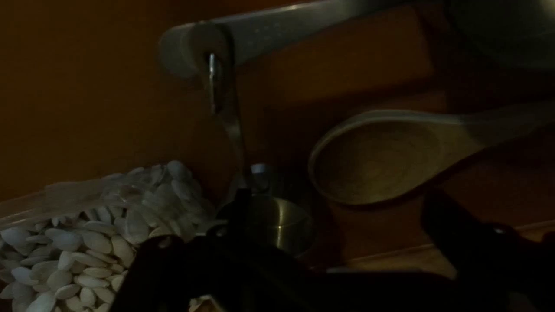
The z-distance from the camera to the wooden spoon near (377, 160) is 18 cm.
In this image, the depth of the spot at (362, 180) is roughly 19 cm.
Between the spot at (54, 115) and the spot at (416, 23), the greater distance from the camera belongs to the spot at (54, 115).
